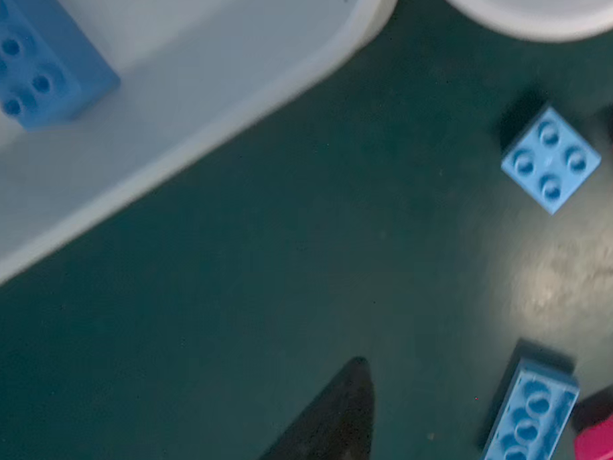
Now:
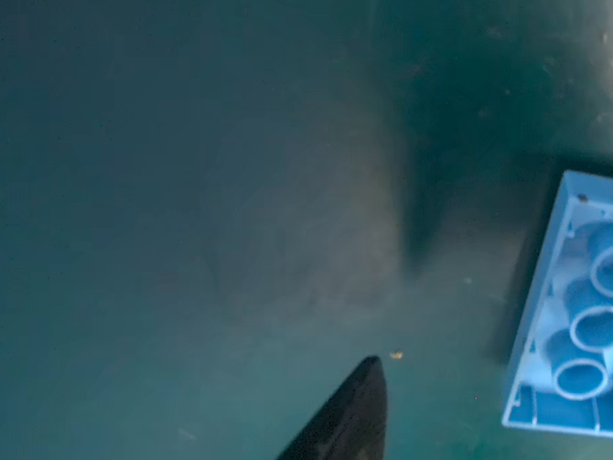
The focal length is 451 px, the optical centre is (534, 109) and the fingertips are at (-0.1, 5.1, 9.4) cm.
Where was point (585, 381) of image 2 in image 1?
out of view
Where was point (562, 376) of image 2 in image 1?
[507, 457]
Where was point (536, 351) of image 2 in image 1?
[497, 442]
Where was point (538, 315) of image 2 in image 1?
[501, 424]
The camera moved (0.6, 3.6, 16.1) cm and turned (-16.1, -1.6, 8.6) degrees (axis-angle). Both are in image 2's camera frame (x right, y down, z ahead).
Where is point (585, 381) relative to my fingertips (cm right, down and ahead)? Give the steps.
In image 1: out of view, so can't triangulate
Depth ≈ 10.8 cm
Right of the camera ≈ 1.2 cm
Down from the camera ≈ 6.0 cm
From the fingertips = (right, down, depth) - fingertips = (1.2, 6.0, 10.8) - (-0.1, 5.1, 9.4) = (1.3, 0.9, 1.4) cm
Between the fingers? maybe
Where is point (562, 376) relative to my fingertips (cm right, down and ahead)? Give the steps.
In image 1: (507, 457)
Lens distortion: small, but non-square pixels can throw off triangulation
Depth ≈ 10.7 cm
Right of the camera ≈ 0.7 cm
Down from the camera ≈ 5.9 cm
From the fingertips = (right, down, depth) - fingertips = (0.7, 5.9, 10.7) - (-0.1, 5.1, 9.4) = (0.8, 0.8, 1.3) cm
Between the fingers? maybe
